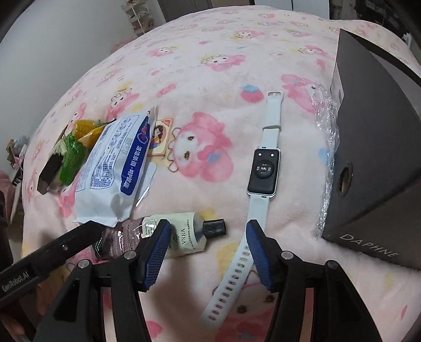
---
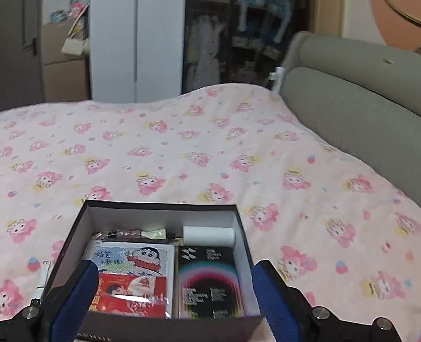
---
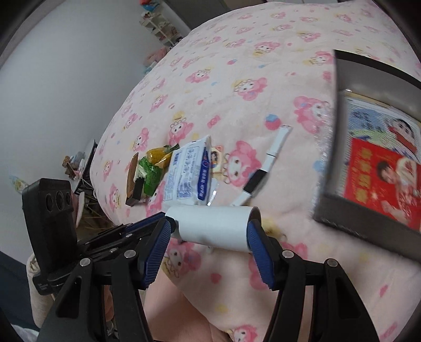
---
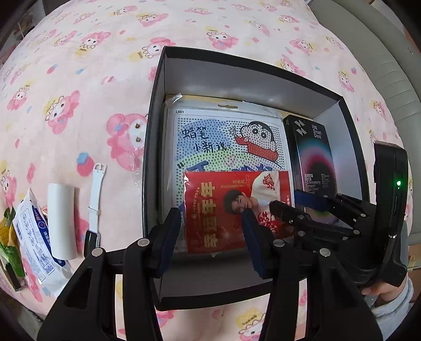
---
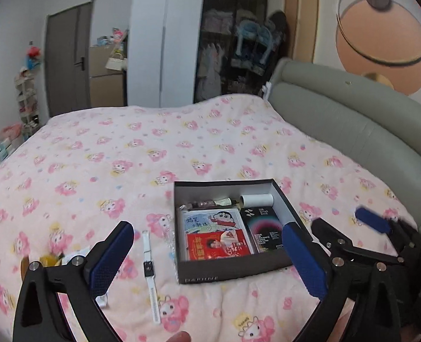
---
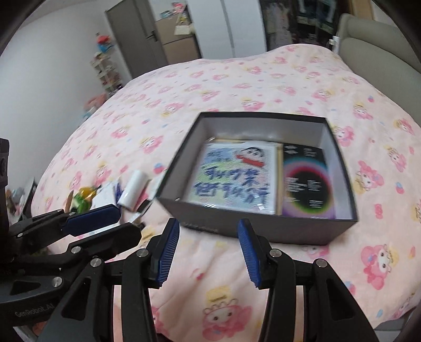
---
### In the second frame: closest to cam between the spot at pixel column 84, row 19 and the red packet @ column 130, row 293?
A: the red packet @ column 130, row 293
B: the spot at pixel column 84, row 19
A

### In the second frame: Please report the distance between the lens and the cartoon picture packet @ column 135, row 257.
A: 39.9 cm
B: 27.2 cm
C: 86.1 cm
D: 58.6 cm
A

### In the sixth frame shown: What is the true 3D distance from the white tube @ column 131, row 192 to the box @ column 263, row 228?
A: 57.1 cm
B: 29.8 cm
B

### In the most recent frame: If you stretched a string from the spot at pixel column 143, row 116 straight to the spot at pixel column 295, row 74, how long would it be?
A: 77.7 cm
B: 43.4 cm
A

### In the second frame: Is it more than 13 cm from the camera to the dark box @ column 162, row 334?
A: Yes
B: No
A

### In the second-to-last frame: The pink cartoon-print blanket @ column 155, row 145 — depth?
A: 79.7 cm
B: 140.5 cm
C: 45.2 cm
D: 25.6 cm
A

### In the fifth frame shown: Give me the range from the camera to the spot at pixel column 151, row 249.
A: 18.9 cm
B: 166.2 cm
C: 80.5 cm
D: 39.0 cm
D

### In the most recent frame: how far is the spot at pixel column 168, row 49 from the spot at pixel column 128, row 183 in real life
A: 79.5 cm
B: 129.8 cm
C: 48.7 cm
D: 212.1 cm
D

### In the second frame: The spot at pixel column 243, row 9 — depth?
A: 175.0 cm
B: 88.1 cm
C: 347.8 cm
A

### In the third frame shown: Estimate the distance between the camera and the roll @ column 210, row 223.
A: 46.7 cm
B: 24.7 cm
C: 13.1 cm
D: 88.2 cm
C

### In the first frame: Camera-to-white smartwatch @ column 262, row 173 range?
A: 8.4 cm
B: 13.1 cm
B

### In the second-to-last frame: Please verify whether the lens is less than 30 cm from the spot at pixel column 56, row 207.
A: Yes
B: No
B

